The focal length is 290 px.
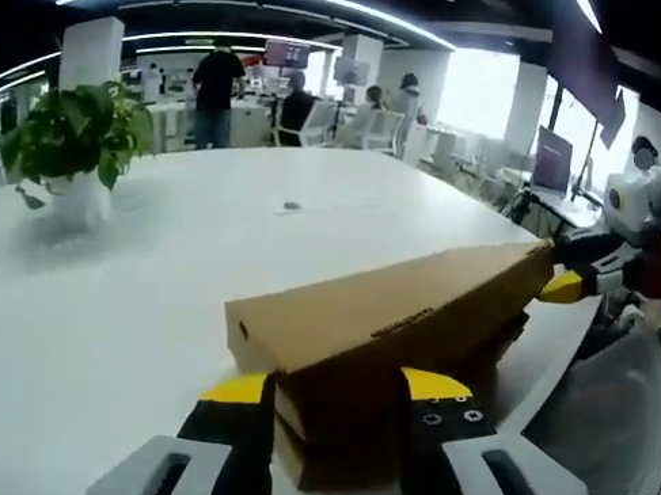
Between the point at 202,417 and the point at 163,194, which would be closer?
the point at 202,417

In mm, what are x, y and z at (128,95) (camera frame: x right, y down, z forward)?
(-428, -318, 427)

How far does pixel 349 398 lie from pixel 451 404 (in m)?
0.046

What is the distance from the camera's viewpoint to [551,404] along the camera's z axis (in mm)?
256

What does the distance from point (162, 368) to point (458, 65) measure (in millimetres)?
6378

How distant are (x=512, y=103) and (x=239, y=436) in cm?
564.4

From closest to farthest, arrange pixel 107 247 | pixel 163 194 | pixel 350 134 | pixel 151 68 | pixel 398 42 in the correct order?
pixel 107 247, pixel 163 194, pixel 350 134, pixel 151 68, pixel 398 42

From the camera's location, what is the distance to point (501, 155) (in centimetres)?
401.6

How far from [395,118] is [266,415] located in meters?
3.481

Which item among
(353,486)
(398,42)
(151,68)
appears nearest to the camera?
(353,486)

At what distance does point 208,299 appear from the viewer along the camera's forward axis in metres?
0.359

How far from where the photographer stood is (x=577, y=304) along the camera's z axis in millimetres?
457

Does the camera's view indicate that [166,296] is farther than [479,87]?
No

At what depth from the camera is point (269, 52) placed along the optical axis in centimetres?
274.8

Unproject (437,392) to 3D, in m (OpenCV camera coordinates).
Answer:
(0.036, 0.049, 0.083)

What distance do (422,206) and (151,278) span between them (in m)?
0.697

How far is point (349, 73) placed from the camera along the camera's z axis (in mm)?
3401

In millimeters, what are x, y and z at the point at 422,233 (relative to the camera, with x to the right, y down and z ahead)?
(210, -31, 630)

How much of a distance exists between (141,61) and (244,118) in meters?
4.372

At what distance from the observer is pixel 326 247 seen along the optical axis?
1.695 ft

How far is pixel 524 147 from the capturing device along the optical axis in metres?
3.845

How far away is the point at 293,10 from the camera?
401.2 centimetres

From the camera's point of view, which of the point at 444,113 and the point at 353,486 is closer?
the point at 353,486
